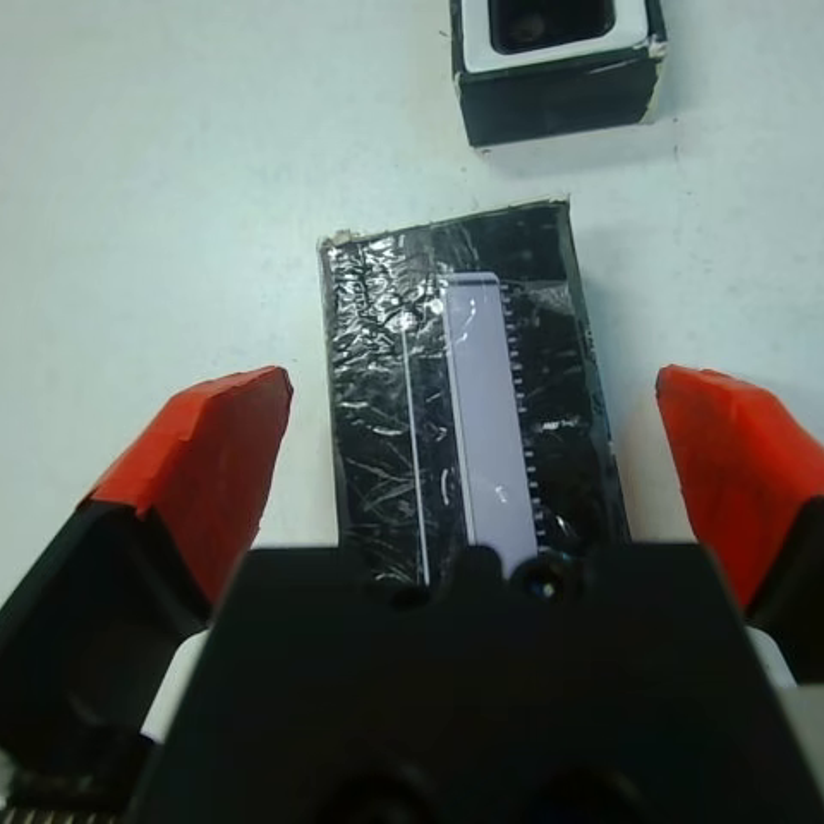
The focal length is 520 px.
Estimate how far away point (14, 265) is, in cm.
17.7
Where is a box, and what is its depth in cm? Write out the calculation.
Position in the image: (471, 438)
Endpoints: (332, 421), (597, 374)
Span in pixels = sqrt((597 - 332)^2 + (421 - 374)^2) = 269 px
Real span: about 5.7 cm
Depth = focal length * real span / span in pixels = 520 * 5.7 / 269 = 11.0 cm
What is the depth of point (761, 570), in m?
0.081
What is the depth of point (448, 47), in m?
0.154
